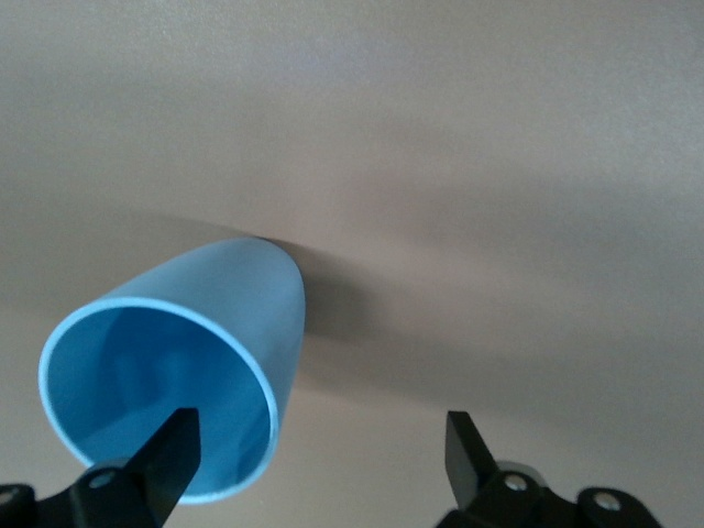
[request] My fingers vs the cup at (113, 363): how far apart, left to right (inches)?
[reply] 3.2 inches to the left, more or less.
